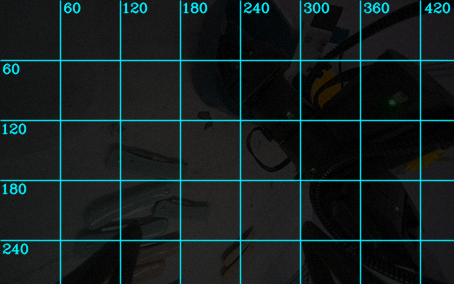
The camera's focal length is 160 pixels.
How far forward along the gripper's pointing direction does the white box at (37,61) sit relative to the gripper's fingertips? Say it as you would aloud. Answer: nine centimetres
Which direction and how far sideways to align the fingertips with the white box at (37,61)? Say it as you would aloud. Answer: left sixteen centimetres
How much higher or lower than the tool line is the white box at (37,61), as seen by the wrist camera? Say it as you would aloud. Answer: up eight centimetres
